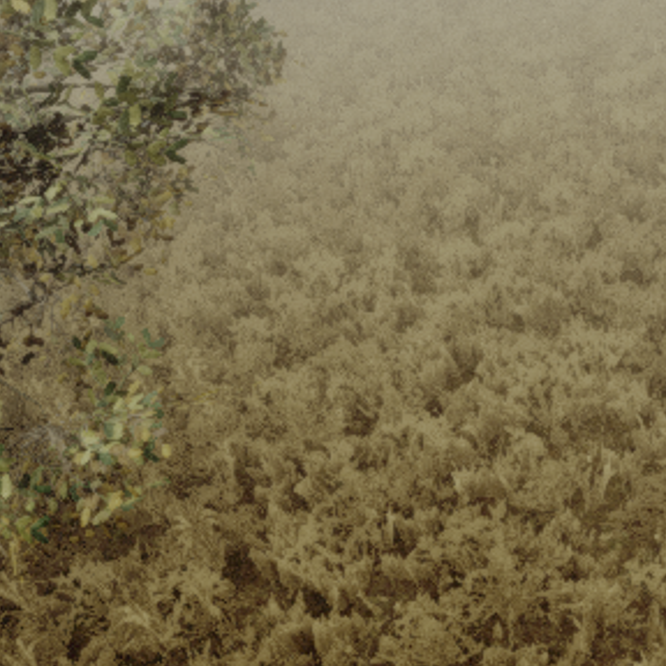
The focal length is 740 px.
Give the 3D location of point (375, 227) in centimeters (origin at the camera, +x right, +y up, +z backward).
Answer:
(54, 128, -882)

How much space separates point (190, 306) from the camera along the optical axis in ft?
27.6

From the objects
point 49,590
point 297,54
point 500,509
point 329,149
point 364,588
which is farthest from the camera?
point 297,54

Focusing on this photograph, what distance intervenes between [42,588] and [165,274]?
378cm

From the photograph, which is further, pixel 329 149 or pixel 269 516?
pixel 329 149

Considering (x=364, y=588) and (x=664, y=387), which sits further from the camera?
(x=664, y=387)

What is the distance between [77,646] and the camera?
5872mm

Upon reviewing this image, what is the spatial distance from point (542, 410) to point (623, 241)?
7.43 ft

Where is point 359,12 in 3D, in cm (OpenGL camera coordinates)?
(61, 703, -1586)

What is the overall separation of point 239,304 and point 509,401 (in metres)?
3.88

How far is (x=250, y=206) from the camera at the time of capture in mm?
10153

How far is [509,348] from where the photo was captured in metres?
6.69

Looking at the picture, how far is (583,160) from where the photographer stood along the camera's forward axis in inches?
346

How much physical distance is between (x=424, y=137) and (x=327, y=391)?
5264 mm

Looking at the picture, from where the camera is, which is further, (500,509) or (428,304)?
(428,304)

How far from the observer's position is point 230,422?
6689 mm

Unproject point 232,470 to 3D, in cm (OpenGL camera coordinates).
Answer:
(-84, -116, -646)

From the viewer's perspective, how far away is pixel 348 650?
16.8 ft

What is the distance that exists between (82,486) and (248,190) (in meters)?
6.35

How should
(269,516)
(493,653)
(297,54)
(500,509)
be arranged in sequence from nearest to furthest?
(493,653), (500,509), (269,516), (297,54)

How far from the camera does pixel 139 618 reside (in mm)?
5348

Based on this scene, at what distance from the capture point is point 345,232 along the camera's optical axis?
8.77m

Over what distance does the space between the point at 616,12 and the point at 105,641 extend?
12.0m
